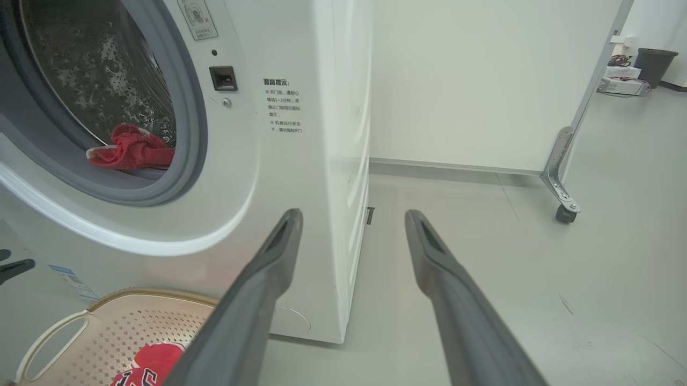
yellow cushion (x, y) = Not in frame.
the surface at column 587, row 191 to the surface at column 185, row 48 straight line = 45.4 inches.
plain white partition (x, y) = column 482, row 81
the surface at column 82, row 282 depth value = 18.9 inches.
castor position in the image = column 565, row 214
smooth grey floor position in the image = column 509, row 267
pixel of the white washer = column 301, row 177
